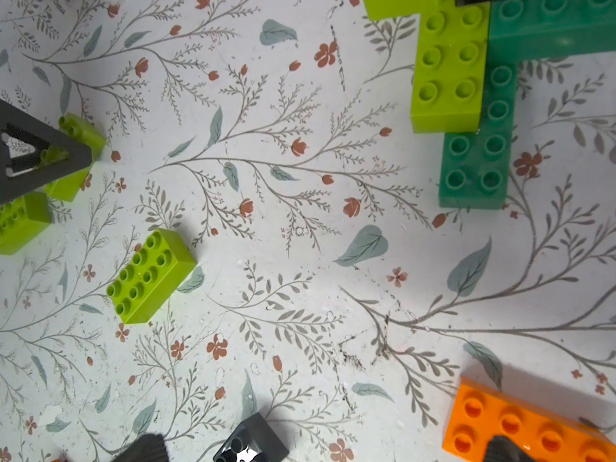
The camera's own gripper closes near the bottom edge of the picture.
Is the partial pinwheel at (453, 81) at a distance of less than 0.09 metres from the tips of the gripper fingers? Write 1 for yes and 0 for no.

0

